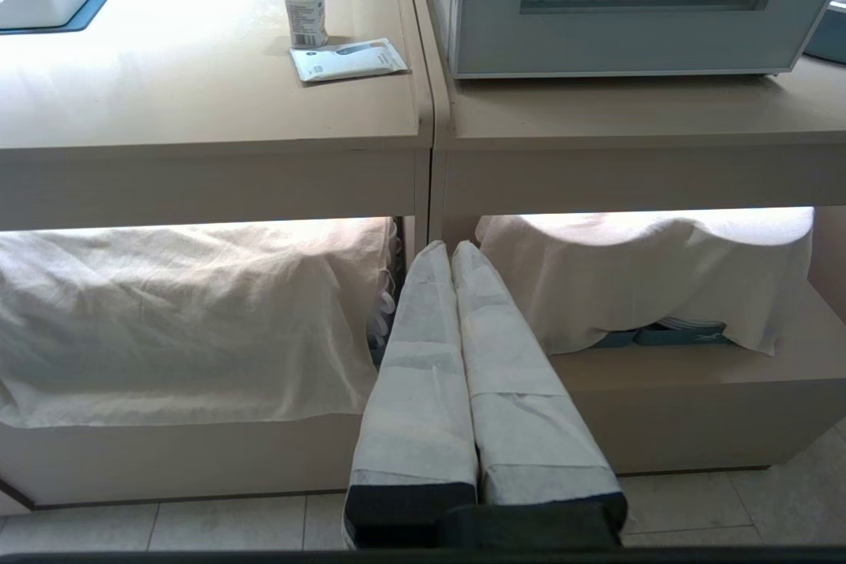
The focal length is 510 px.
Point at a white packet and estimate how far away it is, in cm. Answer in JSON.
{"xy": [369, 57], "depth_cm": 59.0}
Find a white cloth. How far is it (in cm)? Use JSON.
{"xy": [132, 326], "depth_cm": 80.2}
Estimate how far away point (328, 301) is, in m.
0.785
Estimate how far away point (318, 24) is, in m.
0.610
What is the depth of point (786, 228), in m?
0.774
